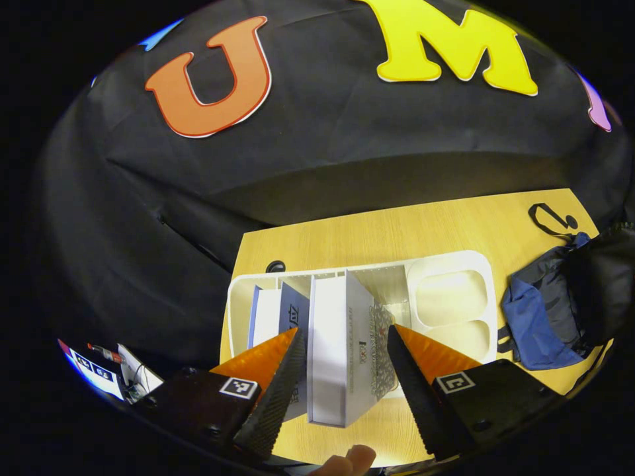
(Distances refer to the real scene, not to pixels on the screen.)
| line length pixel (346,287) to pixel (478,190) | 49.7 centimeters. |
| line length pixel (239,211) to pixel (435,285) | 49.9 centimeters. |
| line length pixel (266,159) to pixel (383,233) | 31.6 centimeters. |
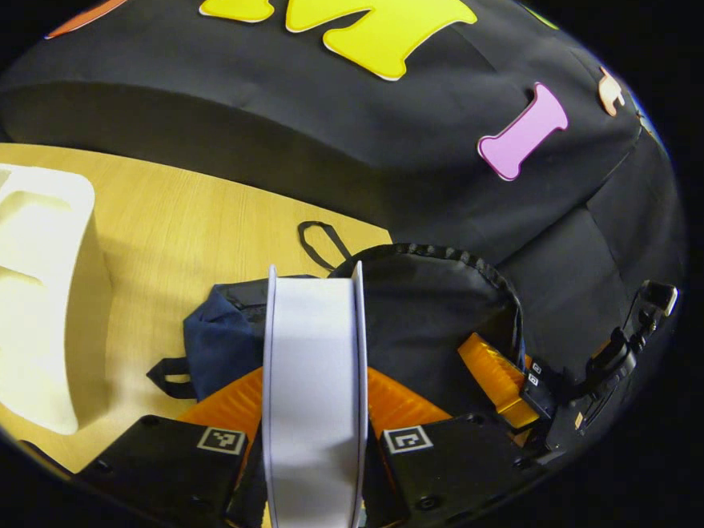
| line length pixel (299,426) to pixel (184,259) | 33.2 centimeters. |
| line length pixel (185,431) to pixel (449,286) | 19.0 centimeters. |
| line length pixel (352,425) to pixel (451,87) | 52.5 centimeters. |
